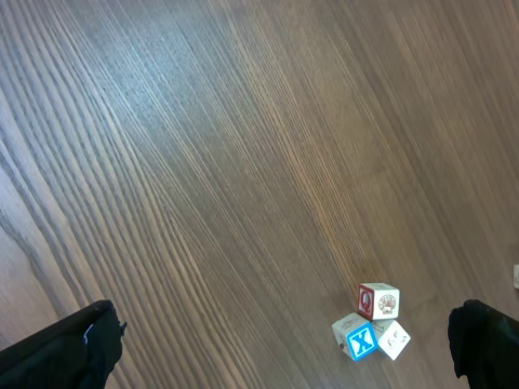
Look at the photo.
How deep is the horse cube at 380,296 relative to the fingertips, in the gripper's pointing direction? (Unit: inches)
7.8 inches.
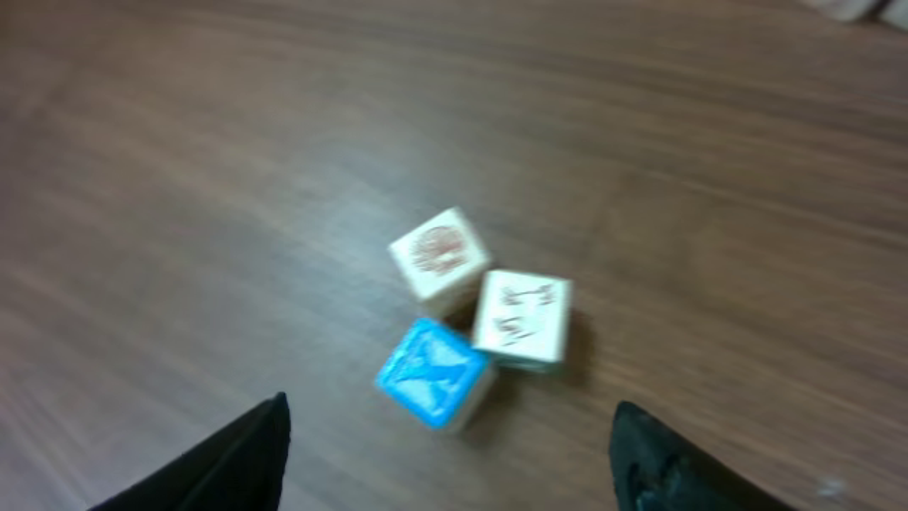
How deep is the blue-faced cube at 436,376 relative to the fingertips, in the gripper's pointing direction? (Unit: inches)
2.2 inches.
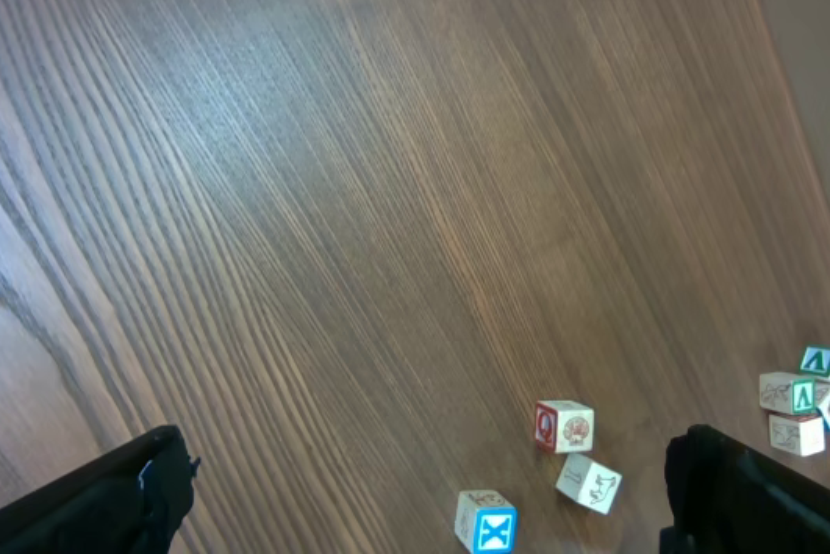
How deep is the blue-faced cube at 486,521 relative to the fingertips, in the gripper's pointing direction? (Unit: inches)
6.0 inches.
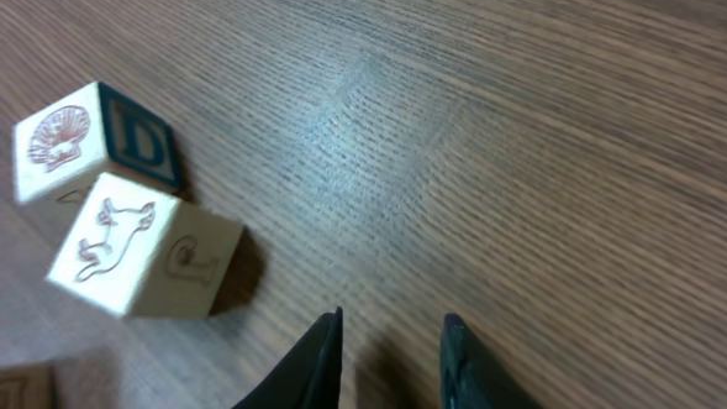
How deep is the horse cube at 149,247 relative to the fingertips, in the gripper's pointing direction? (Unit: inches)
0.4 inches.
